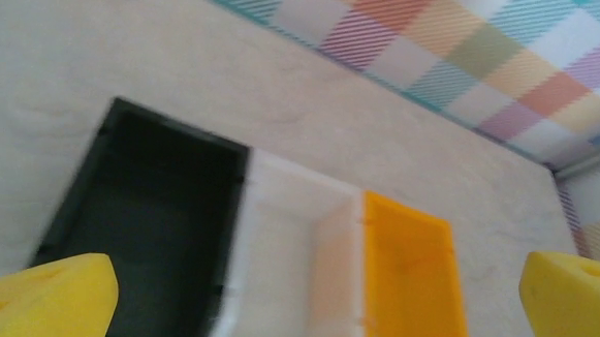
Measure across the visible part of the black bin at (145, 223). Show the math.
Actual size ≈ 11.9 cm
Opposite edges: (56, 213), (226, 277)
Size in pixels = √((226 − 56)² + (277 − 213)²) = 182 px
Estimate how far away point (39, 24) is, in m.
0.397
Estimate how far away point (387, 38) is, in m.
0.616
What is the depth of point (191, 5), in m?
0.521
